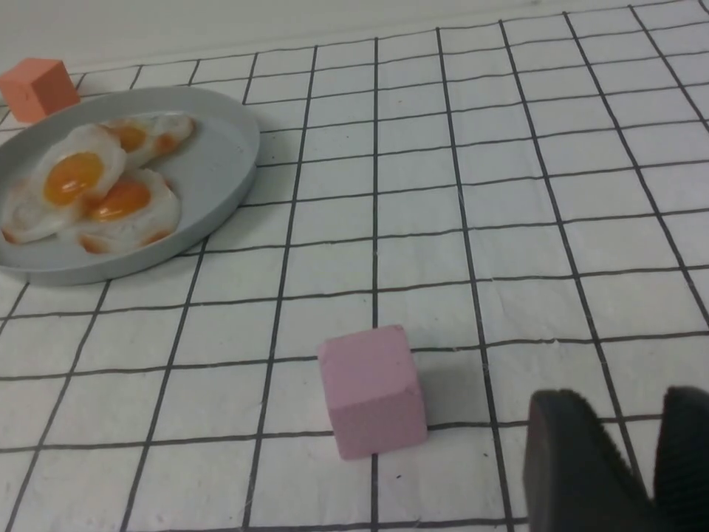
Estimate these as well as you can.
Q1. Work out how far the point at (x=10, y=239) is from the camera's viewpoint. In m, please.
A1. 0.396 meters

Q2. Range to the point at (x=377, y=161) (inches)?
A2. 16.3 inches

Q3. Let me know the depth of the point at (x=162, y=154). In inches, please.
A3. 17.4 inches

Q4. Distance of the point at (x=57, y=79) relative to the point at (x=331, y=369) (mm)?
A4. 374 millimeters

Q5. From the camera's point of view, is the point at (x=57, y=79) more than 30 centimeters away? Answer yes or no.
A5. Yes

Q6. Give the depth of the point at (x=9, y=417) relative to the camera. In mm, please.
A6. 304 millimeters

